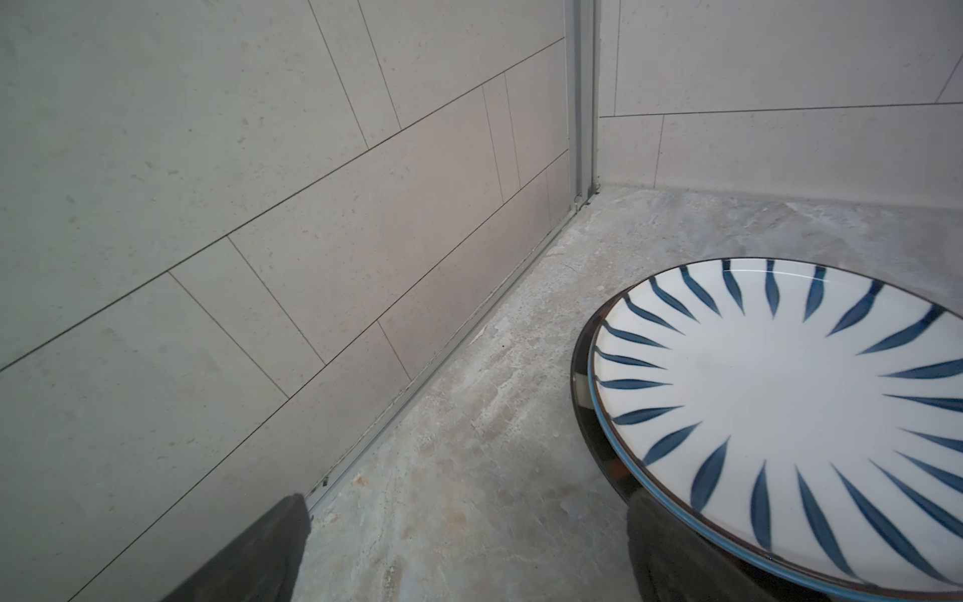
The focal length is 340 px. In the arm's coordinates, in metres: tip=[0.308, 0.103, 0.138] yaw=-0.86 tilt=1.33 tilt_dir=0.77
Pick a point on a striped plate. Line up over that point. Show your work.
Striped plate: pixel (781, 406)
Where the gripper would land: below the picture
Gap right in the picture ~ 0.156 m
Gap up in the picture ~ 0.070 m
Picture right, in the arm's axes = (cos(yaw), sin(yaw)) = (cos(-0.86), sin(-0.86)) = (0.652, -0.758)
Picture up, in the arm's axes = (-sin(yaw), cos(yaw)) = (0.758, 0.652)
Move = gap right * picture right + gap up * picture up = 0.156 * (0.652, -0.758) + 0.070 * (0.758, 0.652) = (0.155, -0.073) m
New position = tip + move = (0.308, 0.103) + (0.155, -0.073) = (0.463, 0.030) m
Distance to move = sqrt(0.155**2 + (-0.073)**2) = 0.171 m
Lined up before the move (within 0.02 m)? 0.171 >= 0.02, so no
